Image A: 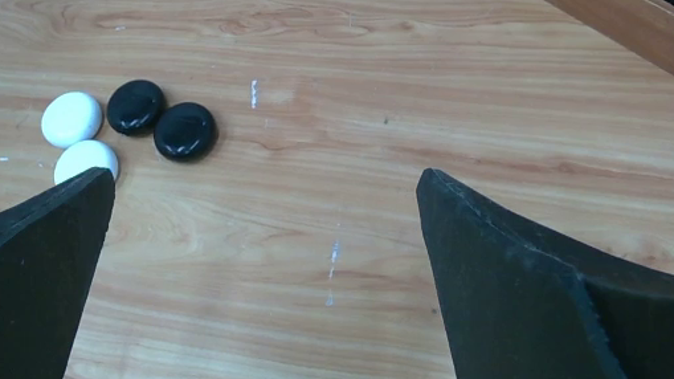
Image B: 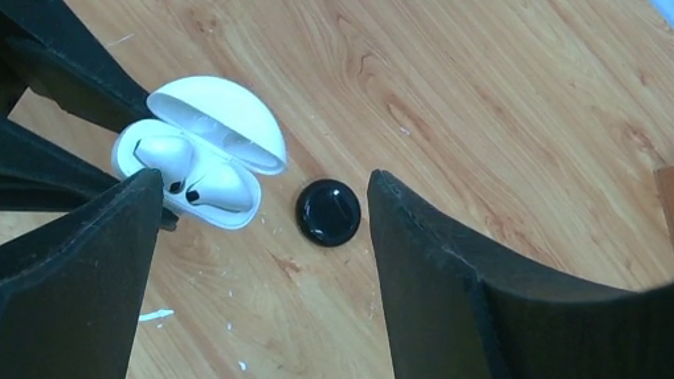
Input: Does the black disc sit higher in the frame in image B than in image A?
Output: no
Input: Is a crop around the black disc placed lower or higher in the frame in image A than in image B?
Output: higher
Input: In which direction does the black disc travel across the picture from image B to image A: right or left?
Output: left
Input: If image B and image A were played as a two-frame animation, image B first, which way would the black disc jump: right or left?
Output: left
